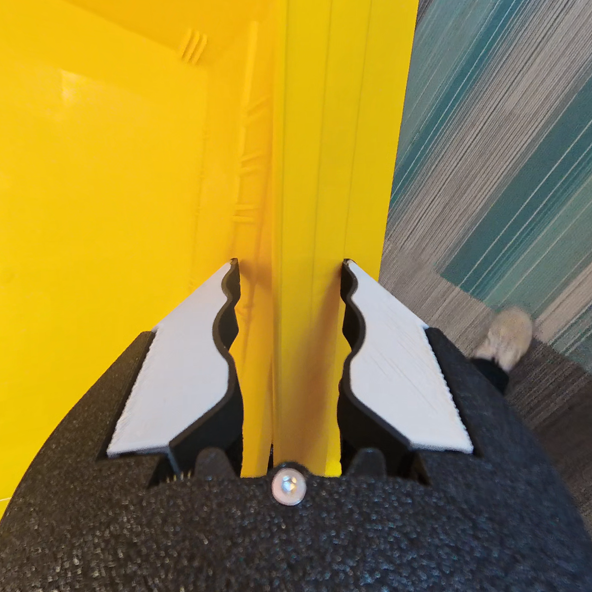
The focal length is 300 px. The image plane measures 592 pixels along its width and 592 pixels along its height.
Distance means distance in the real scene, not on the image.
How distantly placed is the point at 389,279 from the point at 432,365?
3.774ft

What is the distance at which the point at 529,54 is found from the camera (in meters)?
0.91

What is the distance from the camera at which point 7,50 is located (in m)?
0.15

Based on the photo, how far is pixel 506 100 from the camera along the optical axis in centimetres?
94.9

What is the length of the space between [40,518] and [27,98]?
0.21 m

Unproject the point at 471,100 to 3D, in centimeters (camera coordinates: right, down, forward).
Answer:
(58.7, -65.5, 101.4)

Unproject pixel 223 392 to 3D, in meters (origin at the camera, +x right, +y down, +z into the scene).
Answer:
(-0.017, 0.023, 0.072)

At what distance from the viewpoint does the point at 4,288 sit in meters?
0.17

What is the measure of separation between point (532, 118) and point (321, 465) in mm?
1181

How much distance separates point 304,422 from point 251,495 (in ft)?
0.35

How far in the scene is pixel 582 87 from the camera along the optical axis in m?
0.83

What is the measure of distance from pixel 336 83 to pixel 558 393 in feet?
3.50

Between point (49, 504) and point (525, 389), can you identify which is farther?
point (525, 389)

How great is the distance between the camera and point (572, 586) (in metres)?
0.04

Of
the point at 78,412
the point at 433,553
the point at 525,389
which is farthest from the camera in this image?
the point at 525,389

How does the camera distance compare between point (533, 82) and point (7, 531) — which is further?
point (533, 82)

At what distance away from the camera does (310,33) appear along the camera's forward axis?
115 millimetres

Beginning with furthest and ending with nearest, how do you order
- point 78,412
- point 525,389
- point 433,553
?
point 525,389, point 78,412, point 433,553

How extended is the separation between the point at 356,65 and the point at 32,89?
171 mm

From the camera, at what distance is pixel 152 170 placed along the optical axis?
0.626 feet

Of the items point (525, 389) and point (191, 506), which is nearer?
point (191, 506)

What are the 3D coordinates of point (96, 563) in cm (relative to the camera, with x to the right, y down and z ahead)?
(-2.8, 3.8, 4.3)

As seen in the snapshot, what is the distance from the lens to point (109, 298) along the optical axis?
0.19 metres
